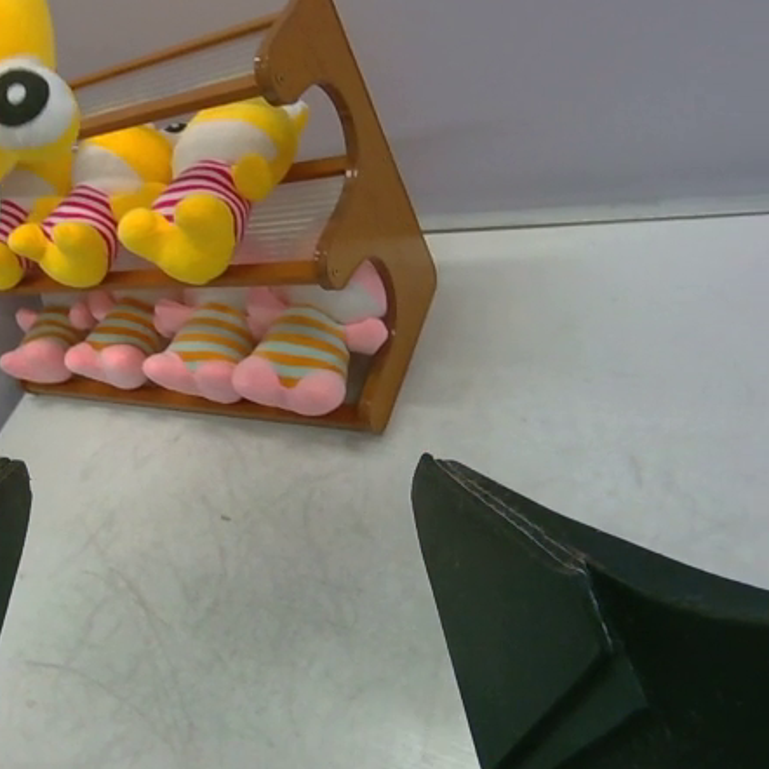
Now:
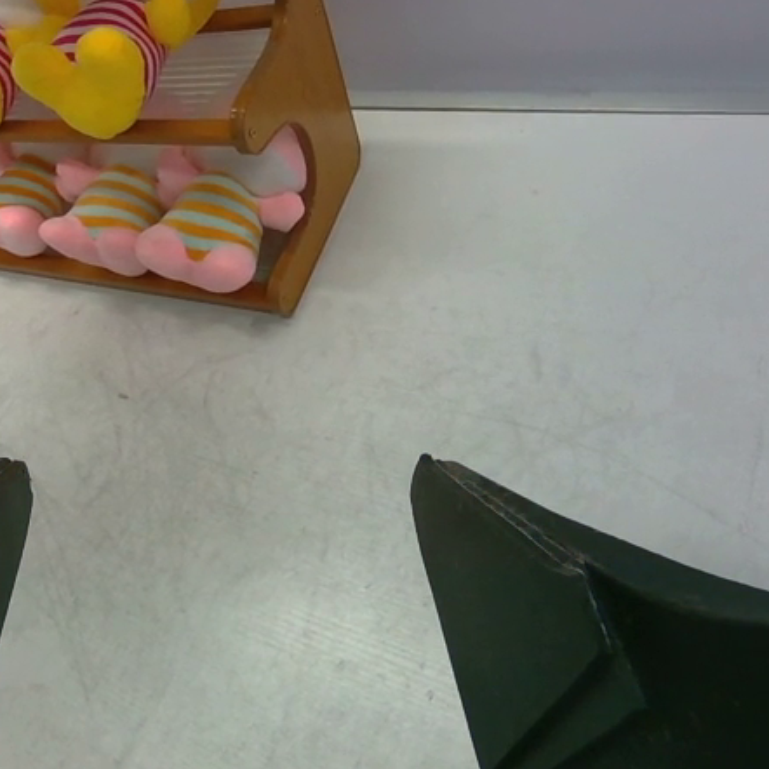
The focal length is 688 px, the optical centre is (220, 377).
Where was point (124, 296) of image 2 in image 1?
[221, 422]
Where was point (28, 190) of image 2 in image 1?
[129, 329]
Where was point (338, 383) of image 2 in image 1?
hidden
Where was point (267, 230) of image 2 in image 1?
[353, 355]
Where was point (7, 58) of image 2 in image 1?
[112, 221]
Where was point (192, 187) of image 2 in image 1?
[280, 319]
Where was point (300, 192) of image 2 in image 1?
[382, 317]
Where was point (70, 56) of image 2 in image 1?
[169, 218]
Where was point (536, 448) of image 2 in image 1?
hidden
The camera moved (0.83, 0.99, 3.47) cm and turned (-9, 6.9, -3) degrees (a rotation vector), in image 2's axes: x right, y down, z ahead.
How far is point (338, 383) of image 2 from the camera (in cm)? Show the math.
Match in image 1: hidden, so can't triangulate
Estimated depth: about 51.4 cm
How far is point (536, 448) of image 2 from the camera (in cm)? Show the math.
Match in image 1: hidden, so can't triangulate
Estimated depth: about 43.5 cm
